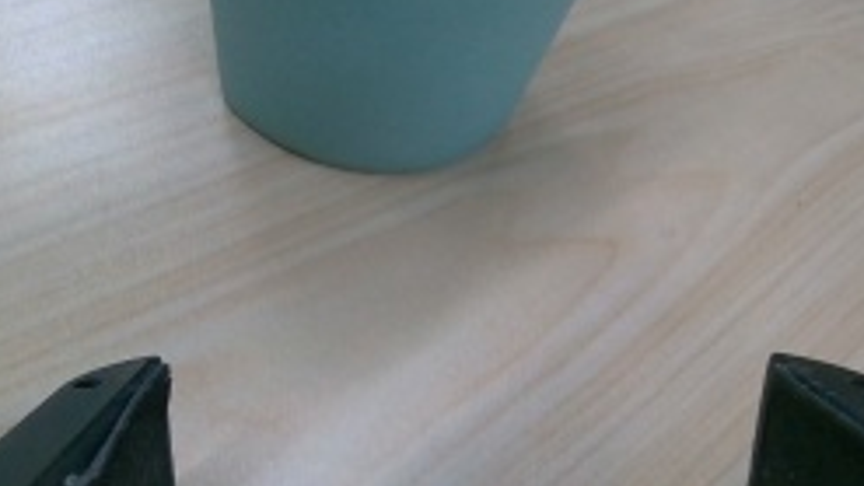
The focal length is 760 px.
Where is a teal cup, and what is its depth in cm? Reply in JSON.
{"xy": [386, 26], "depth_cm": 12.5}
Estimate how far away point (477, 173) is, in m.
0.164
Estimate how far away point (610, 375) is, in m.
0.143
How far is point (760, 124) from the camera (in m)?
0.194
